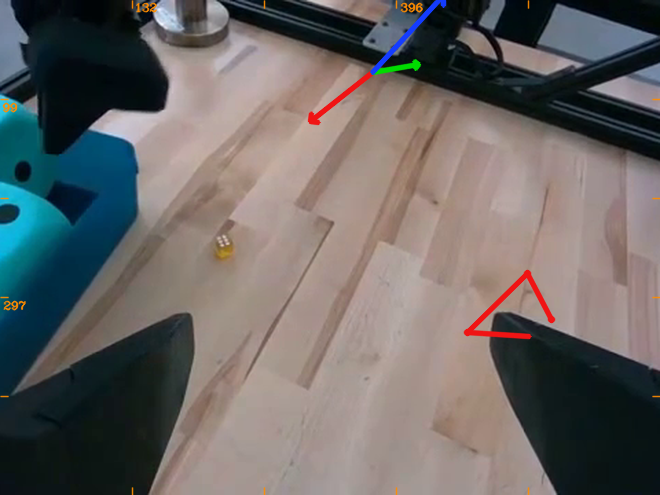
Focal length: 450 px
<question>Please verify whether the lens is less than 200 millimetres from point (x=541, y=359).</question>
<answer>yes</answer>
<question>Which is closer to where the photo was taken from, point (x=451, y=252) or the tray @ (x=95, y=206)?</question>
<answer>the tray @ (x=95, y=206)</answer>
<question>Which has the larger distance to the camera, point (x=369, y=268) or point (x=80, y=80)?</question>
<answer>point (x=369, y=268)</answer>
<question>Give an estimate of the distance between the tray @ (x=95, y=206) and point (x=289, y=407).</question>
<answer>199 millimetres</answer>
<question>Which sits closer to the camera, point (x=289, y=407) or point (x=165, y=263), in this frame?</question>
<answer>point (x=289, y=407)</answer>
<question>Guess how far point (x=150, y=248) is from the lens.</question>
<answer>368 millimetres</answer>
